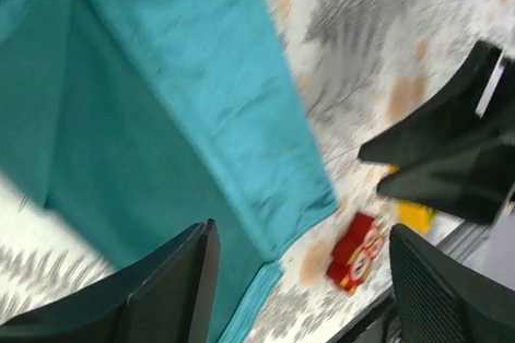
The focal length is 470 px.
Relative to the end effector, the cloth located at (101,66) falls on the left.
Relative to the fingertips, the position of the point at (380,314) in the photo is lower.
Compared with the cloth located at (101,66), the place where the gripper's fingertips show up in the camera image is lower.
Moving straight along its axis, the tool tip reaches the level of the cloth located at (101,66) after 0.078 meters.
